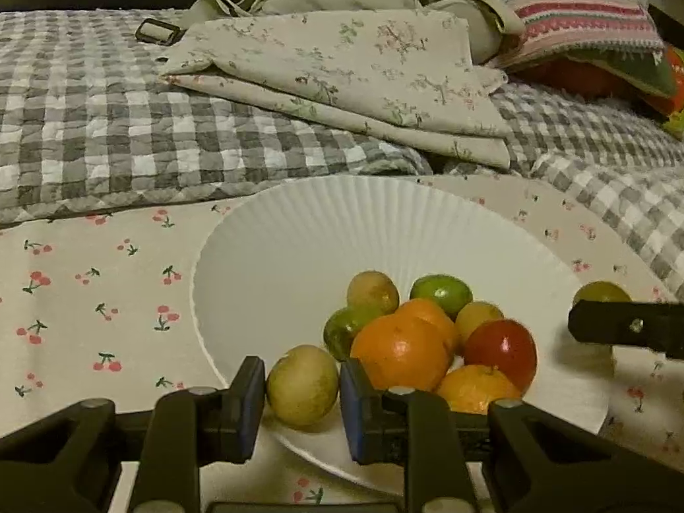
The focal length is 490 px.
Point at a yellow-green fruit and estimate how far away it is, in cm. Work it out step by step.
Position in the image: (303, 380)
Endpoints: (275, 414), (331, 358)
Size in the image = √((331 - 275)² + (414 - 358)²) = 79 px
Actual size ≈ 2.5 cm
Distance from the camera = focal length × actual size / size in the image = 490 × 2.5 / 79 = 15.5 cm
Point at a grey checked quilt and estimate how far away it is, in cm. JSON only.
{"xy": [6, 118], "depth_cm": 28.9}
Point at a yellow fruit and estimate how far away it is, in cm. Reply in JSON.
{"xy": [468, 388], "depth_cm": 17.4}
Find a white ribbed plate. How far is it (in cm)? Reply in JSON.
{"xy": [274, 270], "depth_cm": 25.3}
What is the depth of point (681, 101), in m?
0.582
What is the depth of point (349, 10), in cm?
54.7
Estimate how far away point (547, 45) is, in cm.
49.6
